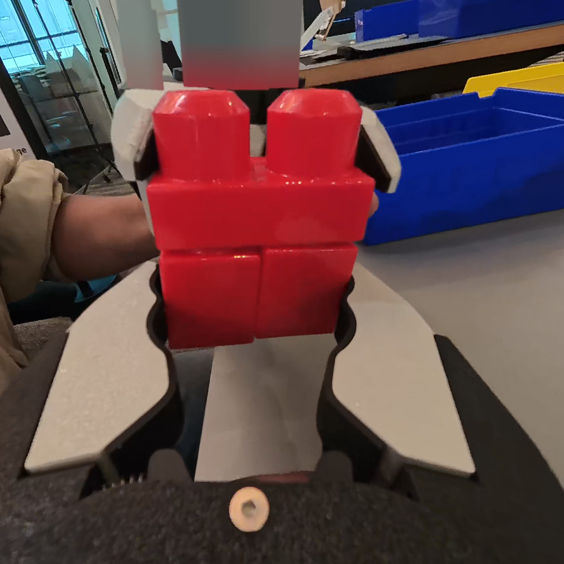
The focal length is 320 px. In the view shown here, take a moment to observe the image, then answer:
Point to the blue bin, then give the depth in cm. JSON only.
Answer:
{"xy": [493, 172], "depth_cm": 35.4}

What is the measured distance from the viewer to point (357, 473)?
7.1 cm

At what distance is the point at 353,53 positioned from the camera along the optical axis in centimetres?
67.4

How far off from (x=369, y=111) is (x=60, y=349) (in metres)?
0.124

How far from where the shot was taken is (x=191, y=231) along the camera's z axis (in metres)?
0.093

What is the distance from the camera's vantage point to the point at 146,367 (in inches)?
2.93

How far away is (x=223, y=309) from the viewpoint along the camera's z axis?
109 mm

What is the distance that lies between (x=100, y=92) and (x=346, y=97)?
5.063 meters

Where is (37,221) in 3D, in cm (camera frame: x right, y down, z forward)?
(-26.5, -6.5, 32.4)

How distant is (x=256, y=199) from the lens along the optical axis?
0.302 feet

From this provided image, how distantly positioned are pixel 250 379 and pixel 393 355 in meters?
0.183

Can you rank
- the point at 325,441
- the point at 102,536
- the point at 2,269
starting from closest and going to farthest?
1. the point at 102,536
2. the point at 325,441
3. the point at 2,269

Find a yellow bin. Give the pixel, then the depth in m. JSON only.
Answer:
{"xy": [555, 77], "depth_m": 0.526}

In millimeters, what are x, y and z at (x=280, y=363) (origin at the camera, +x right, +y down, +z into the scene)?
(-3, 66, 259)

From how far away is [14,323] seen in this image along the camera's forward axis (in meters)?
0.419

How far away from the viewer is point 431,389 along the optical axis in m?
0.076

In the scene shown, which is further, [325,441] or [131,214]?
[131,214]

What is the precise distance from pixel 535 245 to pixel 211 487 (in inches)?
16.31

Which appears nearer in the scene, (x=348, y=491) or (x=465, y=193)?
(x=348, y=491)
